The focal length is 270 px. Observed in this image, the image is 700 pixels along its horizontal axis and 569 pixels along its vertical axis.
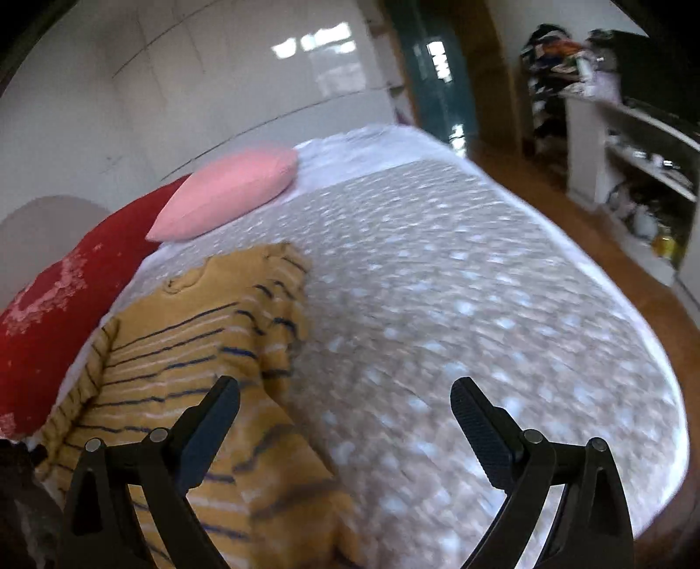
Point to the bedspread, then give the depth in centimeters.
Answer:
[460, 307], 21.4 centimeters

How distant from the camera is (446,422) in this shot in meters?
0.153

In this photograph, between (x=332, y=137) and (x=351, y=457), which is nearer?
(x=351, y=457)

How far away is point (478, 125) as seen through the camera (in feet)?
7.292

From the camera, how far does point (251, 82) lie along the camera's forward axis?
4.504ft

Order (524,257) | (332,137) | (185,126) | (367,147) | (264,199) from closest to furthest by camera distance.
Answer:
(524,257)
(264,199)
(367,147)
(332,137)
(185,126)

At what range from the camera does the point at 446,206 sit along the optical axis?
1.111 ft

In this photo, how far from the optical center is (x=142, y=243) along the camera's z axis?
0.659 m

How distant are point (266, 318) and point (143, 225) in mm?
767

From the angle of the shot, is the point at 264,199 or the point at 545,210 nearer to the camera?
the point at 264,199

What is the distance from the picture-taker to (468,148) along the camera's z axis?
2053 mm

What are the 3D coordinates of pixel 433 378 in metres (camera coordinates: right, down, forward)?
(0.062, 0.054, 0.176)

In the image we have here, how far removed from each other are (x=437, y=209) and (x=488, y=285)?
0.157 meters

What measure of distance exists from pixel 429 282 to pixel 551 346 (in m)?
0.128

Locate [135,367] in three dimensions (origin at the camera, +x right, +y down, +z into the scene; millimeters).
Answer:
(-298, 93, 290)

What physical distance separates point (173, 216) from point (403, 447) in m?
0.648

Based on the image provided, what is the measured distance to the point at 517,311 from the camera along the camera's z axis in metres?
0.193

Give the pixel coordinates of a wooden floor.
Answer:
(656,280)

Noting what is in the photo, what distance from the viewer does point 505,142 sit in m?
1.849
